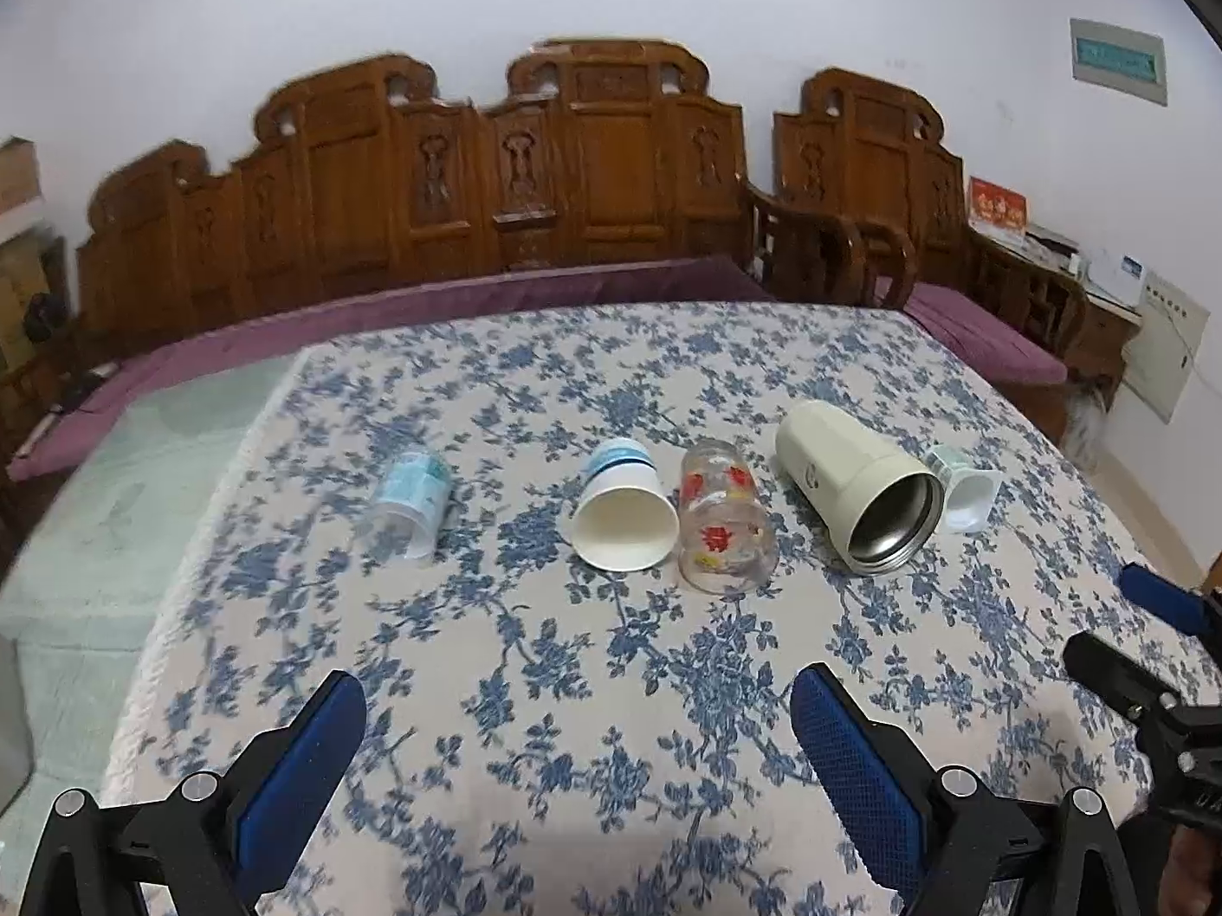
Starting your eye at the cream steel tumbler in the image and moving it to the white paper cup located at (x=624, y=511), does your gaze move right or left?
left
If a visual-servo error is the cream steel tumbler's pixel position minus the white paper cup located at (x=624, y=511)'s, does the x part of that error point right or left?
right
